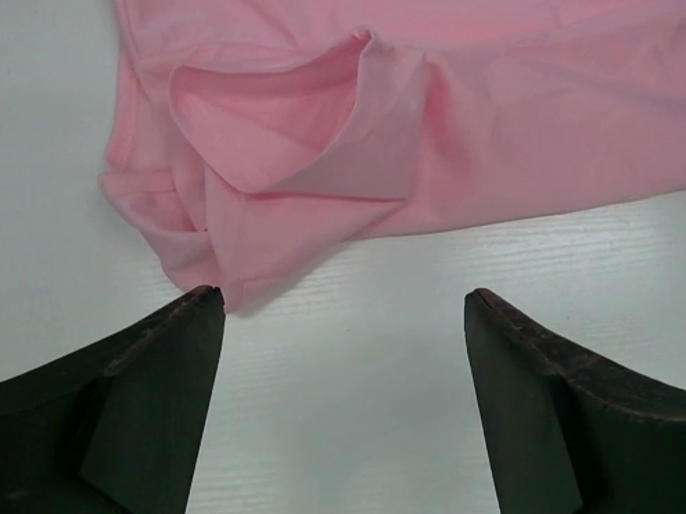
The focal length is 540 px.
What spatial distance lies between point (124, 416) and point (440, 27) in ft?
0.99

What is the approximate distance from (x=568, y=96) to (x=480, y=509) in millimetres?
245

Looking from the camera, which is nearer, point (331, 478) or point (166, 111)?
point (331, 478)

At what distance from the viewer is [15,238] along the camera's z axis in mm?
320

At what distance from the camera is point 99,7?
0.34 meters

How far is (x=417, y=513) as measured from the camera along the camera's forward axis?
11.78 inches

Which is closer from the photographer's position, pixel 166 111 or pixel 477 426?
pixel 477 426

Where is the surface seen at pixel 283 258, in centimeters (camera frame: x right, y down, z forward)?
(-3.1, 0.1, 28.5)

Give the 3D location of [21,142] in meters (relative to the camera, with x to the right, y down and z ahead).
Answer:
(-0.192, -0.069, 0.327)

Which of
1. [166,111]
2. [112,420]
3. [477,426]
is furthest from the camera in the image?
[166,111]

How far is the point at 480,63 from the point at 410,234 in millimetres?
112

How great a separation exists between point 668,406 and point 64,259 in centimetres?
32.3

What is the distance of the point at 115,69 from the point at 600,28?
302mm

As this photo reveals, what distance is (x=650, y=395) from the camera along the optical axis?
0.07m

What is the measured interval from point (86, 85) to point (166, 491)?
0.957ft

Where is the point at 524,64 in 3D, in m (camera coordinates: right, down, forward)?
(0.110, -0.117, 0.320)

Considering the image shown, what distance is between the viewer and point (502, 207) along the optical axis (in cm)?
31.5

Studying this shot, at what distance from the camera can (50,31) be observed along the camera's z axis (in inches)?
13.18

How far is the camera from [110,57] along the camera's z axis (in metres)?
0.33

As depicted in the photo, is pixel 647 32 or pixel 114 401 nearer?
pixel 114 401

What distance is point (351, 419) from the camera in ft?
1.00

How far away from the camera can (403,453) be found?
0.994 feet

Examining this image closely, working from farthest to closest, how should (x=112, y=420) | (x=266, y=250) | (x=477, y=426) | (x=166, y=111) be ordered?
(x=166, y=111) > (x=477, y=426) > (x=266, y=250) > (x=112, y=420)
